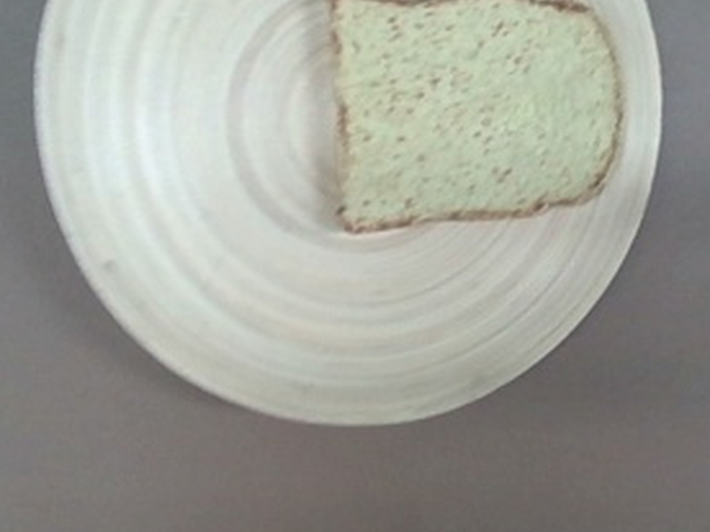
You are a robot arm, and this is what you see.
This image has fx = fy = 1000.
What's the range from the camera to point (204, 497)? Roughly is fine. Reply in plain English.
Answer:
Roughly 552 mm.
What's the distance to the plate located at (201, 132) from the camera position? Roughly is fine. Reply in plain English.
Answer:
I'd estimate 507 mm.
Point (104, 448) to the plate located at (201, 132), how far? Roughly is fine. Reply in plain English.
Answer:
Around 176 mm.
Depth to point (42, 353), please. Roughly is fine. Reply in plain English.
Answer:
It's about 528 mm away.
